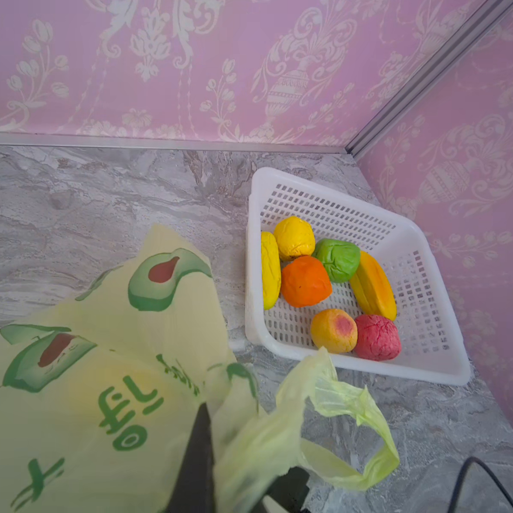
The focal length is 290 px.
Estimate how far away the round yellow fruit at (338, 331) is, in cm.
40.1
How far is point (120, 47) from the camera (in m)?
0.392
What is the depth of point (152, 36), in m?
0.394
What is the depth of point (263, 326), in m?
0.321
